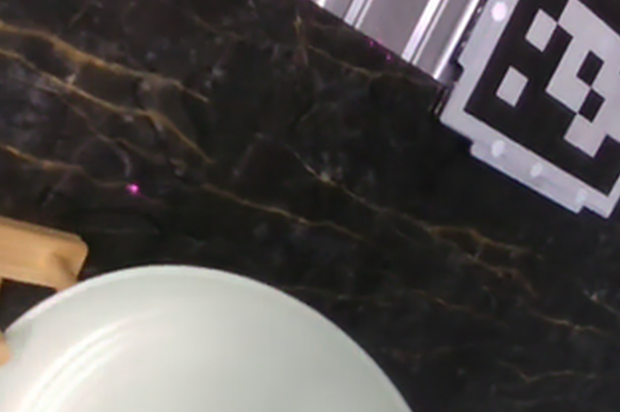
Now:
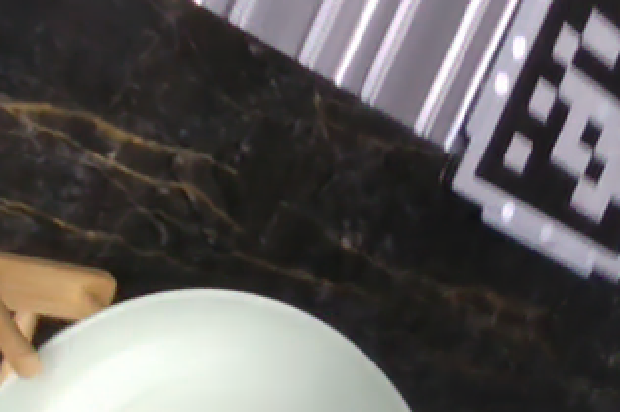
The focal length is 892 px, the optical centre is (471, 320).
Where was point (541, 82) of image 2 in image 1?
[540, 14]
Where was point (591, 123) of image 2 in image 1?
[590, 57]
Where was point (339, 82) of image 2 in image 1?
[323, 2]
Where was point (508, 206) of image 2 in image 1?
[498, 141]
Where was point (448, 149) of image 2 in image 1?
[438, 79]
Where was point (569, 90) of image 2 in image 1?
[569, 22]
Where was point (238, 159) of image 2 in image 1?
[210, 85]
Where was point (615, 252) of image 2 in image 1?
[606, 189]
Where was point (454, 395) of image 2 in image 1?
[431, 332]
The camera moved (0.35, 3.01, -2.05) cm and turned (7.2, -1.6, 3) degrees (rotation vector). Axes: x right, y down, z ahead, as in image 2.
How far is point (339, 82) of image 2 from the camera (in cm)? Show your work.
Same point in image 1: (323, 2)
Lens distortion: small
With the camera's turn undone = (323, 2) rotated by (-7.2, 1.6, -3) degrees = (340, 132)
Disparity in y = 132 − 82 = 50 px
Pixels from centre = 132 − 320 = -188 px
Depth = (focal length × move down − pixels from centre × move ahead) ÷ disparity = (892 × 3.01 − (-188) × (-2.05)) ÷ 50 = (2684.92 − 385.4) ÷ 50 = 2299.52 ÷ 50 = 46.0 cm
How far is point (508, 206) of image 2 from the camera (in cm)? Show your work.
Same point in image 1: (498, 141)
Lens distortion: small
With the camera's turn undone = (498, 141) rotated by (-7.2, 1.6, -3) degrees = (516, 253)
Disparity in y = 253 − 206 = 47 px
Pixels from centre = 253 − 320 = -67 px
Depth = (focal length × move down − pixels from centre × move ahead) ÷ disparity = (892 × 3.01 − (-67) × (-2.05)) ÷ 47 = (2684.92 − 137.35) ÷ 47 = 2547.57 ÷ 47 = 54.2 cm
